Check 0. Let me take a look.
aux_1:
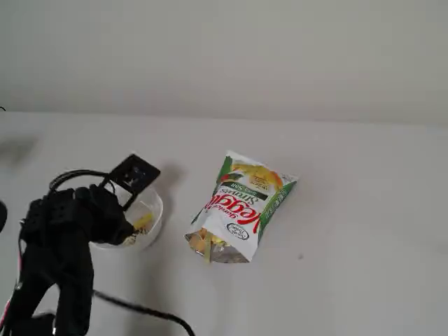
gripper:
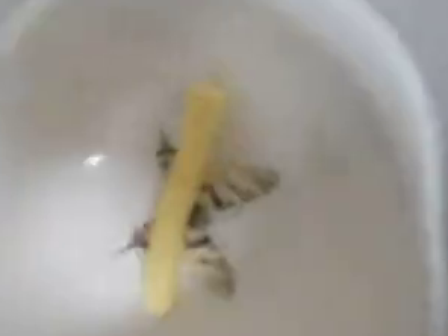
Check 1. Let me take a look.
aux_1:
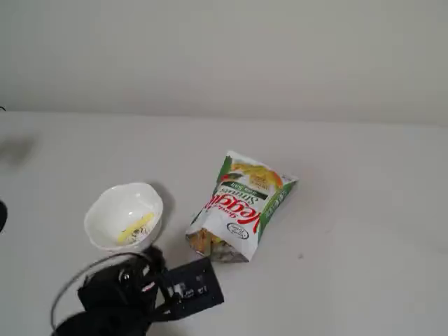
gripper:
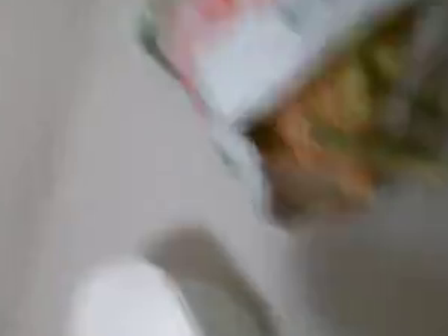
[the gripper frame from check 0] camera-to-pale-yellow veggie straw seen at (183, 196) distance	223mm
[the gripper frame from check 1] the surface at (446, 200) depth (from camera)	246mm
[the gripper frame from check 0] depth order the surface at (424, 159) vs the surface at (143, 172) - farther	the surface at (143, 172)
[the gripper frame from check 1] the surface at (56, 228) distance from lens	521mm
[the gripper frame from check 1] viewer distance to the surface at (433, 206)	251mm
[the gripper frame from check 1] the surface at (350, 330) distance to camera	286mm
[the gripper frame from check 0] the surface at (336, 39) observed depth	202mm
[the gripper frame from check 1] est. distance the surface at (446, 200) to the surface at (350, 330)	66mm
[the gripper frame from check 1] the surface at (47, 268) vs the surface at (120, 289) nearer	the surface at (120, 289)
